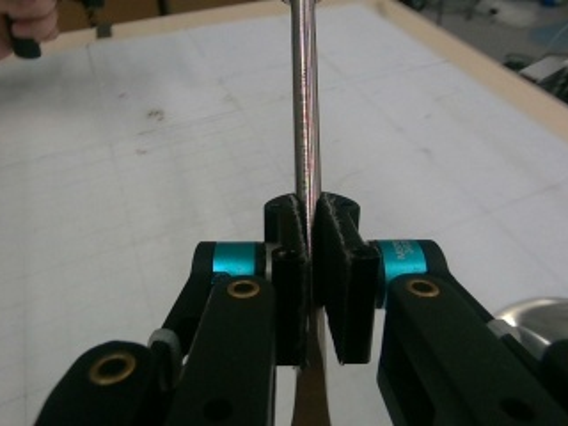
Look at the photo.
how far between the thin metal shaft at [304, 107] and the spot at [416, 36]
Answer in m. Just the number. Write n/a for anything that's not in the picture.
0.505

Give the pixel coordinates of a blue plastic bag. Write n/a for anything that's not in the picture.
n/a

